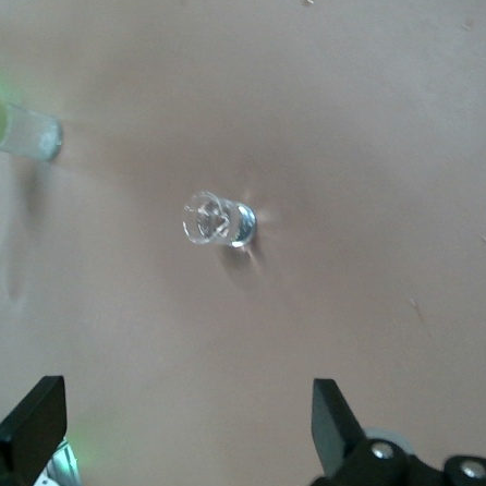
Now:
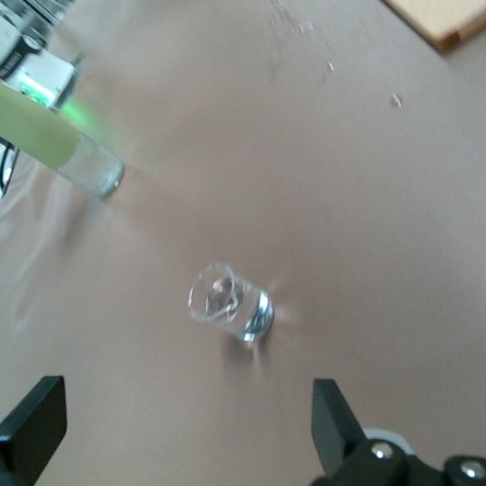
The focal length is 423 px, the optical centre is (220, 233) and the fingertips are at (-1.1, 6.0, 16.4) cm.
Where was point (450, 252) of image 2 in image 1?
[384, 129]
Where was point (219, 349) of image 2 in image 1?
[218, 260]
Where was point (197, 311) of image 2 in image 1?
[196, 237]
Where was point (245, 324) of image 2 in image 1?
[235, 234]
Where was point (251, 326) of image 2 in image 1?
[240, 234]
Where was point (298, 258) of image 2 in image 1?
[261, 167]
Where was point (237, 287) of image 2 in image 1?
[223, 207]
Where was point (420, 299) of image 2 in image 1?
[370, 174]
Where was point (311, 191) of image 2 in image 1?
[254, 103]
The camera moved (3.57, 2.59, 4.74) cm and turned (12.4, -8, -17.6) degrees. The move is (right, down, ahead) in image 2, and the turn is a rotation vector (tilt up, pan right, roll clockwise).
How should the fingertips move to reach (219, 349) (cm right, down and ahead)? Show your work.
Match in image 1: (218, 260)
Lens distortion: small
Corrected for the turn = (218, 260) rotated by (-12.4, 8, 17.6) degrees = (255, 361)
Parallax in x = 255 − 219 = 36 px
Pixels from centre = 255 − 220 = 35 px
Depth = (focal length × move right − pixels from centre × move ahead) ÷ parallax = (423 × 3.57 − 35 × 4.74) ÷ 36 = (1510.11 − 165.9) ÷ 36 = 1344.21 ÷ 36 = 37.3 cm
Right of the camera = (x − centre x) × depth ÷ focal length = (219 − 220) × 37.3 ÷ 423 = -0.1 cm
Down from the camera = (y − centre y) × depth ÷ focal length = (349 − 233) × 37.3 ÷ 423 = 10.2 cm
Offset = (right, down, depth) − fingertips = (-0.1, 10.2, 37.3) − (-1.1, 6.0, 16.4) = (1.0, 4.2, 20.9) cm
Would closing now pinch that exact spot? no
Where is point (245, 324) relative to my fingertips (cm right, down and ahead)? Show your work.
Match in image 1: (235, 234)
Lens distortion: small
Corrected for the turn = (235, 234) rotated by (-12.4, 8, 17.6) degrees = (280, 340)
Parallax in x = 280 − 245 = 35 px
Pixels from centre = 280 − 220 = 60 px
Depth = (focal length × move right − pixels from centre × move ahead) ÷ parallax = (423 × 3.57 − 60 × 4.74) ÷ 35 = (1510.11 − 284.4) ÷ 35 = 1225.71 ÷ 35 = 35.0 cm
Right of the camera = (x − centre x) × depth ÷ focal length = (245 − 220) × 35.0 ÷ 423 = 2.1 cm
Down from the camera = (y − centre y) × depth ÷ focal length = (324 − 233) × 35.0 ÷ 423 = 7.5 cm
Offset = (right, down, depth) − fingertips = (2.1, 7.5, 35.0) − (-1.1, 6.0, 16.4) = (3.2, 1.5, 18.6) cm
Would closing now pinch that exact spot? no
